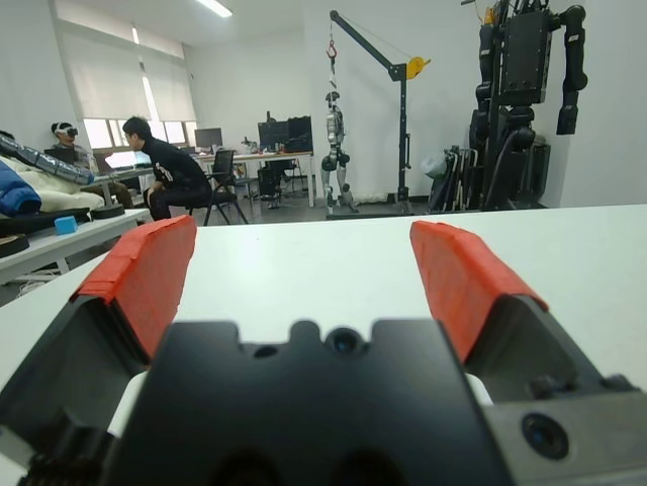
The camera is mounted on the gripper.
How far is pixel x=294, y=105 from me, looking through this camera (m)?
3.97 meters
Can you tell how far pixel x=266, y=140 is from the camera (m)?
3.69 meters
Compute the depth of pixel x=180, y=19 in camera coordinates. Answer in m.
3.59 meters
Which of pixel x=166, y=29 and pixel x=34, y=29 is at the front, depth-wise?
pixel x=34, y=29
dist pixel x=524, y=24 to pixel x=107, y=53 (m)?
3.88 meters
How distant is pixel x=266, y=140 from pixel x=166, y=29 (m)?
1.93 meters
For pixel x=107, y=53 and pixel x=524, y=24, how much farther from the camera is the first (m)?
2.04 meters
